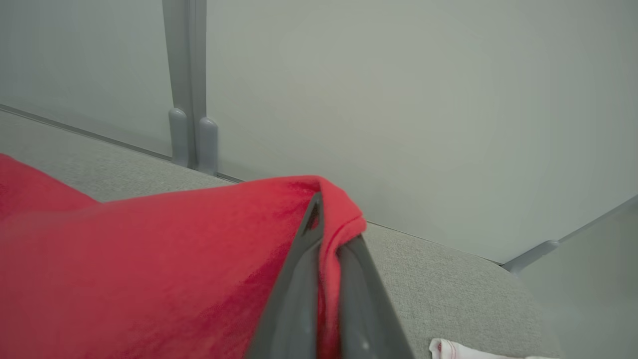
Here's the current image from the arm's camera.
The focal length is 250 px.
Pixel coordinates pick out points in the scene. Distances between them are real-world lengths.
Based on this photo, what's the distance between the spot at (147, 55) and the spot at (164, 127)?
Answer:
16.2 centimetres
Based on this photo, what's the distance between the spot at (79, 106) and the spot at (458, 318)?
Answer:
82.6 centimetres
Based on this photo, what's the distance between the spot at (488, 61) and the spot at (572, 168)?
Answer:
31.6 centimetres
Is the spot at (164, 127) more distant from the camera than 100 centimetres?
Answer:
no
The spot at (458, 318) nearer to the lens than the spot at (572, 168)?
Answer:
yes
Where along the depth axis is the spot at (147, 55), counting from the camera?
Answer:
45.2 centimetres
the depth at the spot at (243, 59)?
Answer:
43.2 centimetres
